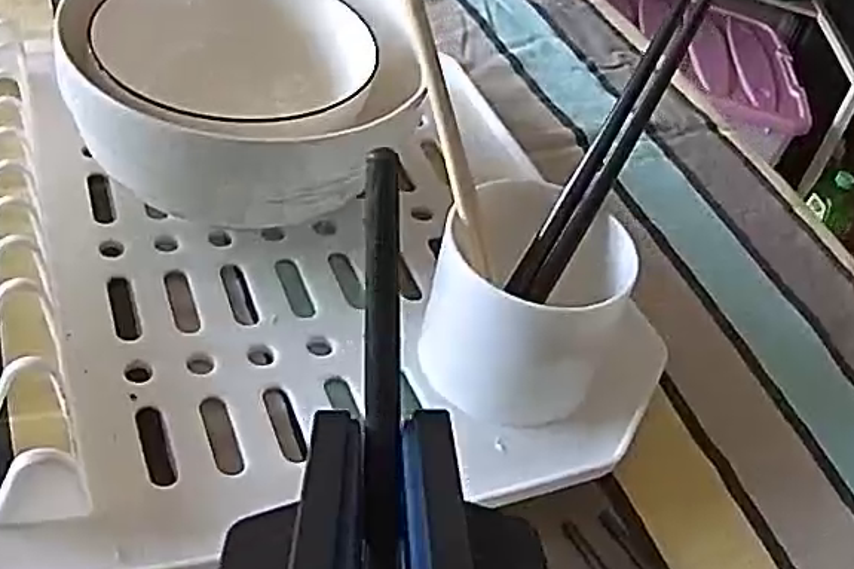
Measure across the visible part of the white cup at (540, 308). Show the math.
Physical span ~ 6.5 cm
Edges: (433, 276), (616, 332)
Span in the image = sqrt((616 - 433)**2 + (332 - 276)**2) = 191 px
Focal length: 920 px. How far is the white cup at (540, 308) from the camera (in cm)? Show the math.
Distance = focal length * physical span / span in the image = 920 * 6.5 / 191 = 31.3 cm
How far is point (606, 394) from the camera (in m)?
0.333
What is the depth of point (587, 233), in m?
0.334
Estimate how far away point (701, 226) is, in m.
0.457
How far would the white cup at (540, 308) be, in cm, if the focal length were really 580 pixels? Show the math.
Distance = focal length * physical span / span in the image = 580 * 6.5 / 191 = 19.7 cm
